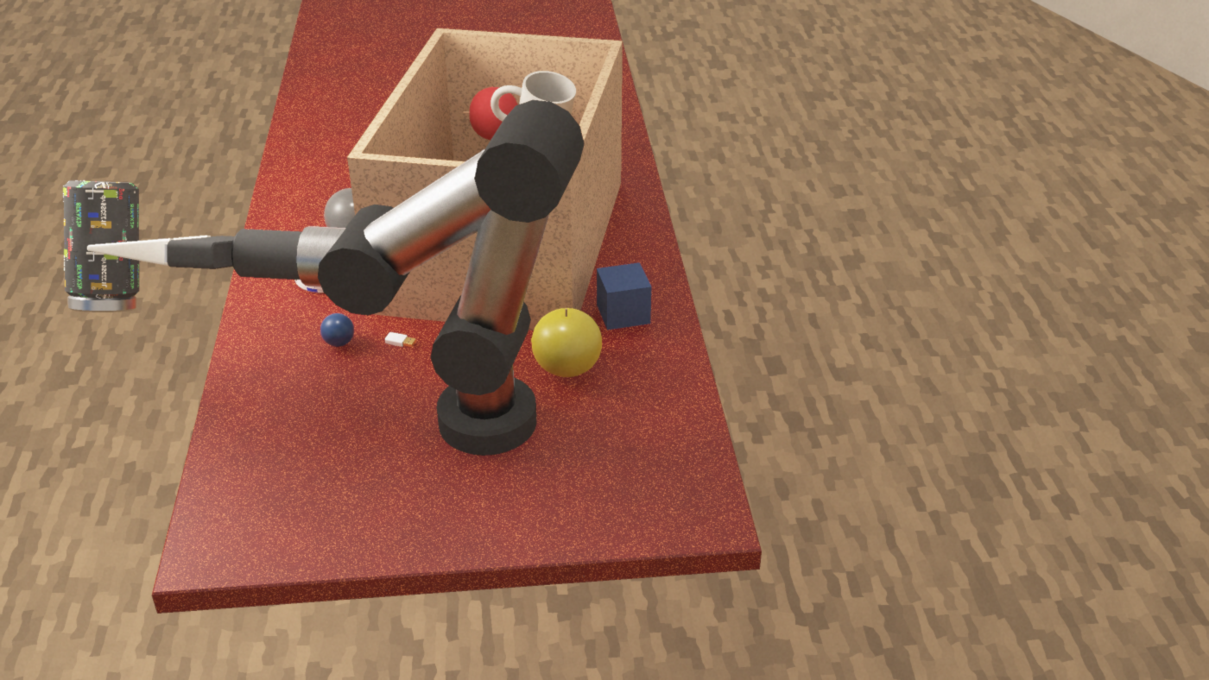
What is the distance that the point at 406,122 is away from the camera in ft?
5.256

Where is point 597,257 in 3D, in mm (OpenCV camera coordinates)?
(-10, -110, 1672)

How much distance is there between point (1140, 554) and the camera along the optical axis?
233.7cm

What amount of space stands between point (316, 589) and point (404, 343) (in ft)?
1.249

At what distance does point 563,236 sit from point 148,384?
63.66 inches

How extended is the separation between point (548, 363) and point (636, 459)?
0.533 ft

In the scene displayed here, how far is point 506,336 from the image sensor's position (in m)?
1.289

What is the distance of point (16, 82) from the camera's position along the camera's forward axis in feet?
13.041

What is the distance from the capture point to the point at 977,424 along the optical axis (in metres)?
2.637

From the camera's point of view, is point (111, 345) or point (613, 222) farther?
point (111, 345)

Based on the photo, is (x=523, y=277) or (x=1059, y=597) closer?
(x=523, y=277)

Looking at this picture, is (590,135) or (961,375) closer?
(590,135)

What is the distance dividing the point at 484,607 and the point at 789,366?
94.1cm

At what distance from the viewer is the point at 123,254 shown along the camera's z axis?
131.4 centimetres

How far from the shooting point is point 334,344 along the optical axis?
1.497 m

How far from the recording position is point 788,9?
14.639 feet

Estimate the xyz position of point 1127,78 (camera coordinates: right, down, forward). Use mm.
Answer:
(1671, -838, 4008)
